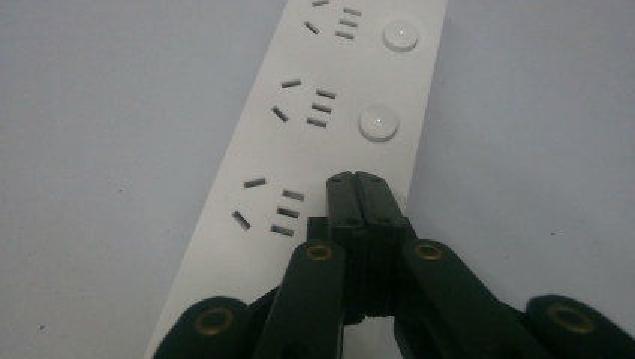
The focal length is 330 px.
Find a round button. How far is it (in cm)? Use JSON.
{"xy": [378, 117], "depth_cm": 10.4}
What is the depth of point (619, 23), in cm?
18.0
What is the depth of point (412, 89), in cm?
11.3
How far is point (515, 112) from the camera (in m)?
0.162
